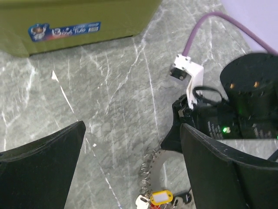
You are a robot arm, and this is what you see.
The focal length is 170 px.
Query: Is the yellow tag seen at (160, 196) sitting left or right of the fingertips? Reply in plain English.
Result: Horizontally, the yellow tag seen at (160, 196) is offset from the gripper to the right.
